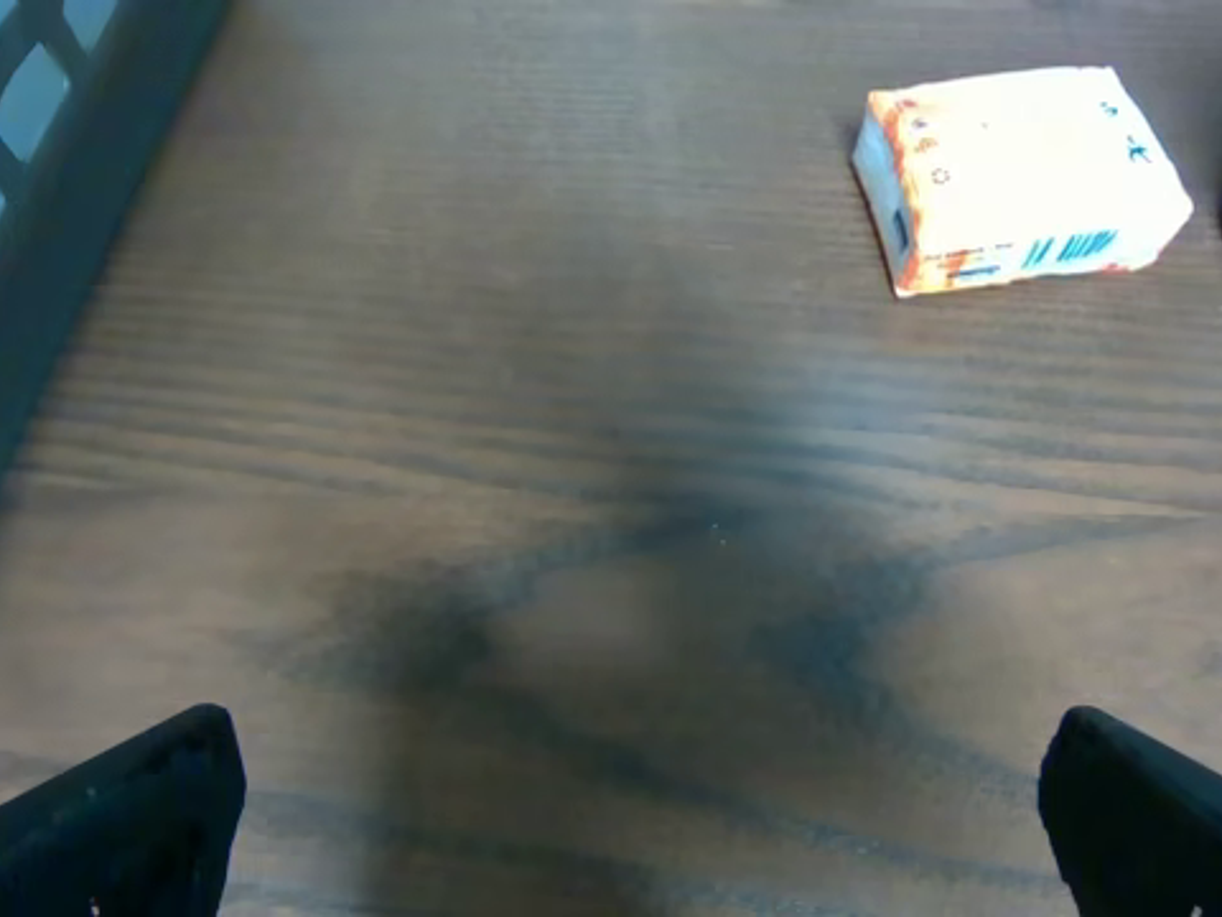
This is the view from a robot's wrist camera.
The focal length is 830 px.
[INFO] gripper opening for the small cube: 7.5 cm.
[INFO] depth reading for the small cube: 20.9 cm.
